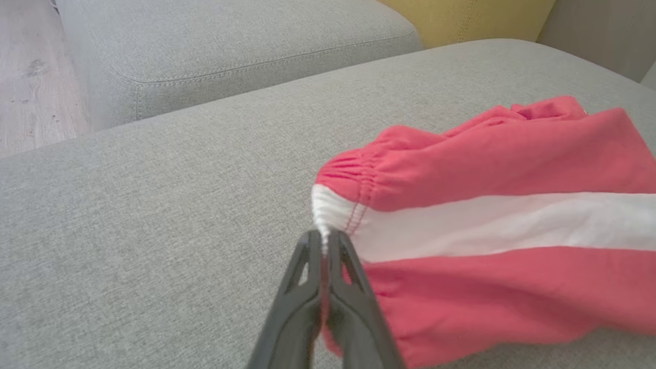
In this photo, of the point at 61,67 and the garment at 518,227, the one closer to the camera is the garment at 518,227.
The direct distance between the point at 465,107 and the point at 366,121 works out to 0.104 m.
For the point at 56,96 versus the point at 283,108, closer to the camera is the point at 283,108.
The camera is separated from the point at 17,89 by 1.033 m.
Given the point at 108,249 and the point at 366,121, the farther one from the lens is the point at 366,121.
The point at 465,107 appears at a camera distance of 0.329 m.
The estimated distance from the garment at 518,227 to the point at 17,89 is 1.403 m.
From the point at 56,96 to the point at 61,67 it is 0.207 m.
